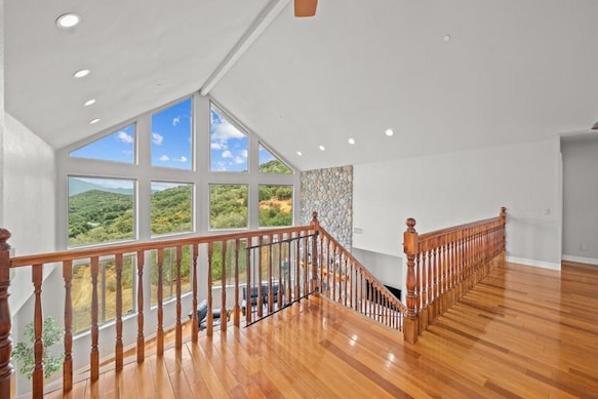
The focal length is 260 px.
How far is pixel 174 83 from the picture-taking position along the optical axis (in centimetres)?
497

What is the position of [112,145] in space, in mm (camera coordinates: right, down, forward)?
(-4099, -1201, 5932)

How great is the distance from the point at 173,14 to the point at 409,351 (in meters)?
3.81

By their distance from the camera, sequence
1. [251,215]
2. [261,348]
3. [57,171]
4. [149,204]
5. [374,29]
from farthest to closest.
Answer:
[251,215] → [149,204] → [57,171] → [374,29] → [261,348]

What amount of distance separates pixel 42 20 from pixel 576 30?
16.6 ft

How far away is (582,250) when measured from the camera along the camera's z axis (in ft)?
15.6

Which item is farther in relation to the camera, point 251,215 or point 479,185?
point 251,215

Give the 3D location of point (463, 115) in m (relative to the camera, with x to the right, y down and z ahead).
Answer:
(2.82, -1.44, 4.43)

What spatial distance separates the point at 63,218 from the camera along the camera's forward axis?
532cm

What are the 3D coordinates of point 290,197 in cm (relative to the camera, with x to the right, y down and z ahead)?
(-26, -7, 896)

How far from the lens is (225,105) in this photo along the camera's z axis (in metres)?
7.22

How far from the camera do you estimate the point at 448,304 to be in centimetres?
284

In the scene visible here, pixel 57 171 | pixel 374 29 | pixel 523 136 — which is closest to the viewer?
pixel 374 29

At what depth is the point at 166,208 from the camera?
22.2 feet

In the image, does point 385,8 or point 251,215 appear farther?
point 251,215

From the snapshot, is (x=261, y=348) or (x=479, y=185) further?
(x=479, y=185)

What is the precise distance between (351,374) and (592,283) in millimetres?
4080

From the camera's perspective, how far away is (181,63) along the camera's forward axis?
4.13 meters

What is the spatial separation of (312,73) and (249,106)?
2.37 metres

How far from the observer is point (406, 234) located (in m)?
2.31

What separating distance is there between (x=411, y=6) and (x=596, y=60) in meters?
2.30

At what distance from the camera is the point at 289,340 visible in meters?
2.28

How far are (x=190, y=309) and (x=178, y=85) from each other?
5016 millimetres
